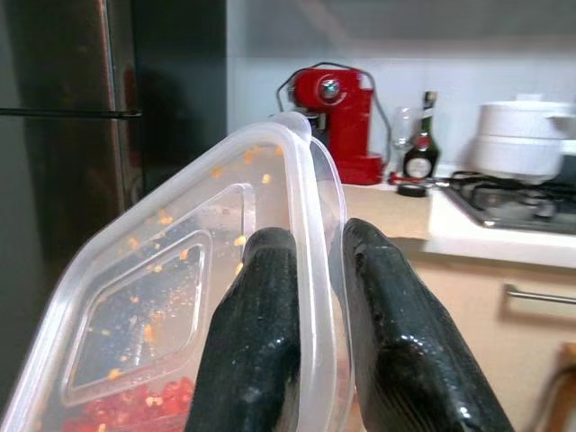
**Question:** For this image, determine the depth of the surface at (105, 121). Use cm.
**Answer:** Its depth is about 56.7 centimeters.

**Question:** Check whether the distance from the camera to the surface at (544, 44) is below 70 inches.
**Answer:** yes

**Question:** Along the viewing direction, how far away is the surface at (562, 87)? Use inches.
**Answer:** I'd say 34.7 inches.

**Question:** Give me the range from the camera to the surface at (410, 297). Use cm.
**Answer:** I'd estimate 6.5 centimeters.

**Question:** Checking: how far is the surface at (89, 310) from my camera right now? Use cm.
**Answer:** Close to 20.0 centimeters.

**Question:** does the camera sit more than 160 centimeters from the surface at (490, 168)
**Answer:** no

